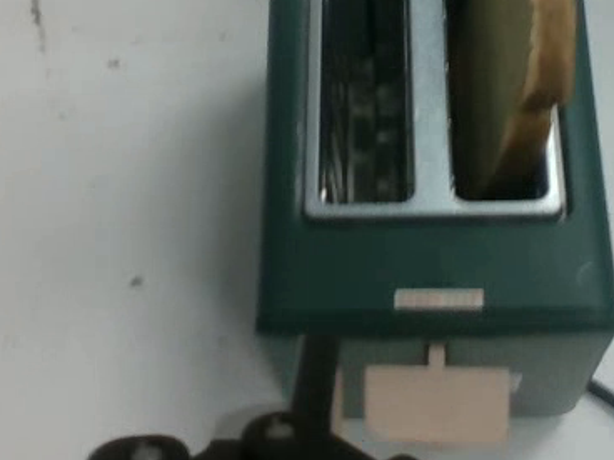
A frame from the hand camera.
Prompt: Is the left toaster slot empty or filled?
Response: It looks empty

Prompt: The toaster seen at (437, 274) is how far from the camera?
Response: 351 mm

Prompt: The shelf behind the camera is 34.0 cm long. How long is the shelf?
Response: 34.0 cm

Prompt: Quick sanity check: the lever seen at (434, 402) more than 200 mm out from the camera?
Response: yes

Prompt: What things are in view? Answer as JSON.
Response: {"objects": ["toaster", "slice of bread", "white surface", "black gripper", "cord"]}

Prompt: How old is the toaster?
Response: The photo can't show how old the toaster is.

